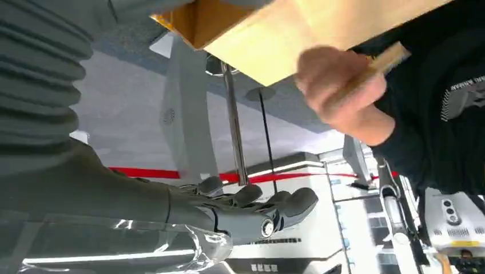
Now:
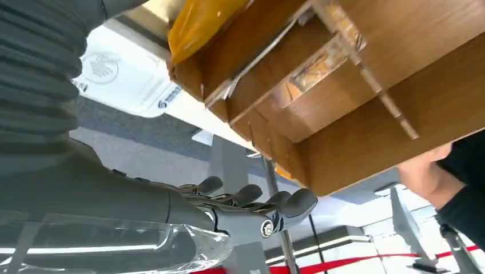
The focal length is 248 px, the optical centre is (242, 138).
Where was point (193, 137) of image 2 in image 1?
[151, 47]
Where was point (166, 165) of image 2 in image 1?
[125, 78]
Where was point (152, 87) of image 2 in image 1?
out of view
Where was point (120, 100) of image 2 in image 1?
out of view
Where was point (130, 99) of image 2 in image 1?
out of view
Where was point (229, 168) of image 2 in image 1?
[186, 81]
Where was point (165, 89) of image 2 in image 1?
out of view
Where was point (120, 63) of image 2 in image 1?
out of view
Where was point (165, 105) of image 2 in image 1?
out of view
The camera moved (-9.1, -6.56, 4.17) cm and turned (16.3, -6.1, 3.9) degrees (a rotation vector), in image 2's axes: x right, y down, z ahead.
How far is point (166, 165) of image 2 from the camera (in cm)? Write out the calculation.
In image 1: (125, 78)
Lens distortion: small
Without the rotation = (125, 78) rotated by (-16.3, 6.1, -3.9) degrees = (157, 157)
Disparity in x = 157 − 166 = -9 px, too small to triangulate
Depth by eye ≈ 191.1 cm
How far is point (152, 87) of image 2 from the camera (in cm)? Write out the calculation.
In image 1: out of view, so can't triangulate
Depth by eye ≈ 23.3 cm
